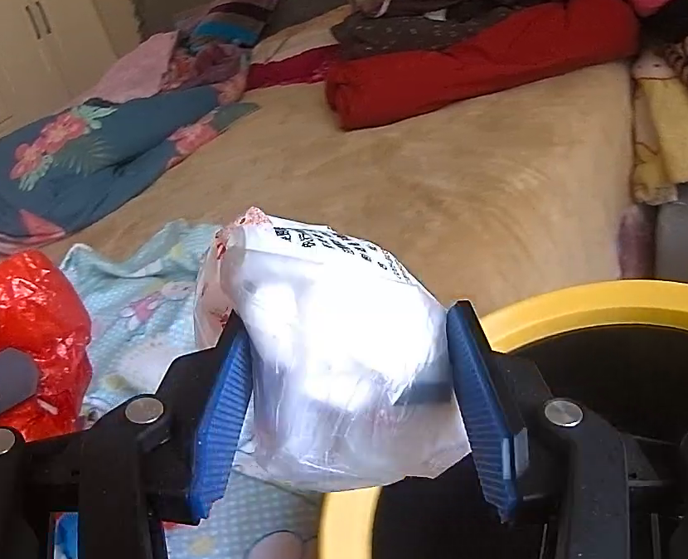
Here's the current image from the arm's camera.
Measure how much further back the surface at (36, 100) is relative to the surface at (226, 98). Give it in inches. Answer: About 48.5 in
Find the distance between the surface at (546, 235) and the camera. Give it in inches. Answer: About 18.6 in
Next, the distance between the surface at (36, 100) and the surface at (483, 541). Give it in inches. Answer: About 123.1 in
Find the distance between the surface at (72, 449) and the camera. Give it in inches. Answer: About 3.0 in
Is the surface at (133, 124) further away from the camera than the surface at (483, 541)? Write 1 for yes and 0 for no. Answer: 1
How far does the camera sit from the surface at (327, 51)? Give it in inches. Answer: About 47.2 in
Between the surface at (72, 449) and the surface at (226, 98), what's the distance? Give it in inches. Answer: About 50.3 in
